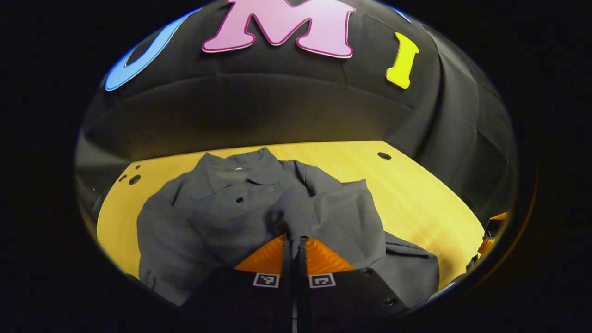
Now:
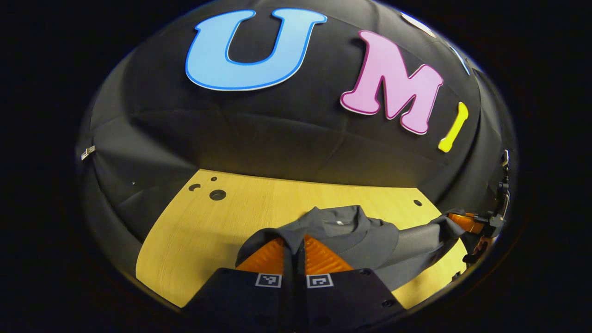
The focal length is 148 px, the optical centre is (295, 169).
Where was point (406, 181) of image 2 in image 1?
[357, 130]
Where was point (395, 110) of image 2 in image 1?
[282, 35]
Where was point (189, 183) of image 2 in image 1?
[120, 176]
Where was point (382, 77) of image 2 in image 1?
[251, 14]
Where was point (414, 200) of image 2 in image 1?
[379, 153]
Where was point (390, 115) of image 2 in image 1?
[276, 41]
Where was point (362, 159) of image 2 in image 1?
[263, 103]
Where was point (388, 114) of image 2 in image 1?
[273, 41]
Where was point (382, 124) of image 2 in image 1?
[269, 52]
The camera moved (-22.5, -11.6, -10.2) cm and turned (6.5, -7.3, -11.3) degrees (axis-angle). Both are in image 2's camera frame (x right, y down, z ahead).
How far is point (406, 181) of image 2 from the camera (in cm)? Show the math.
Match in image 1: (357, 130)
Lens distortion: too large to triangulate
Depth ≈ 55.2 cm
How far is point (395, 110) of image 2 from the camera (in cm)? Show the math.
Match in image 1: (282, 35)
Lens distortion: too large to triangulate
Depth ≈ 32.1 cm
